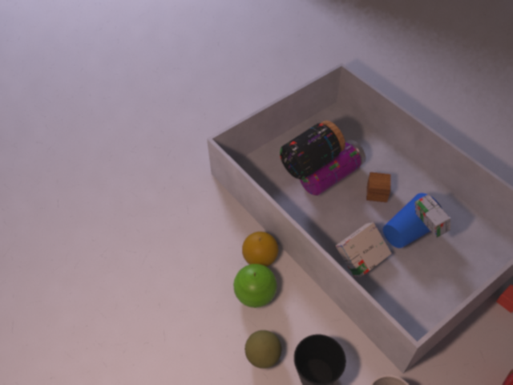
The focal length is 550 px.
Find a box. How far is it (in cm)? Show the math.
Position in the image: (363, 249)
Endpoints: (346, 263), (381, 237)
Span in the image = √((381 - 346)² + (263 - 237)²) = 44 px
Physical span ≈ 9.2 cm
Distance = focal length × physical span / span in the image = 550 × 9.2 / 44 = 115.0 cm
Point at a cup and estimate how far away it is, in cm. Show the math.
Position in the image: (319, 360)
Endpoints: (293, 359), (345, 359)
Span in the image = 345 - 293 = 52 px
Physical span ≈ 8.9 cm
Distance = focal length × physical span / span in the image = 550 × 8.9 / 52 = 94.1 cm
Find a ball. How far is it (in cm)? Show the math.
Position in the image: (263, 349)
Endpoints: (262, 330), (262, 368)
Span in the image = 368 - 330 = 38 px
Physical span ≈ 6.5 cm
Distance = focal length × physical span / span in the image = 550 × 6.5 / 38 = 94.1 cm
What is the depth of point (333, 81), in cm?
134.1
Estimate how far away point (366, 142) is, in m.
1.32
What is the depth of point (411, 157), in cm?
128.3
